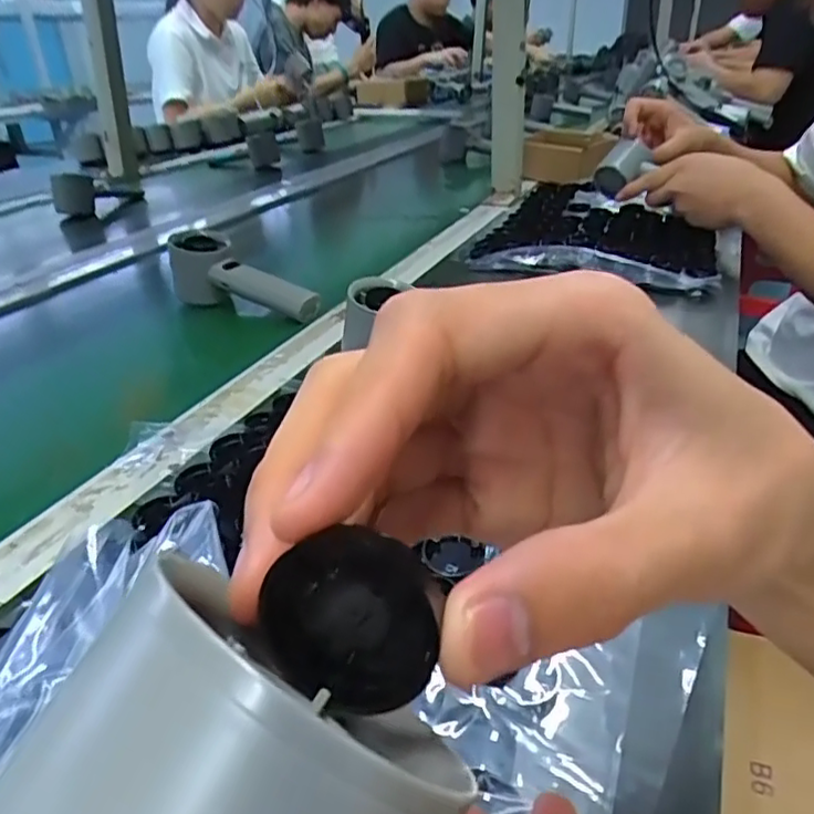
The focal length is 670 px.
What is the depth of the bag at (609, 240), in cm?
82.0
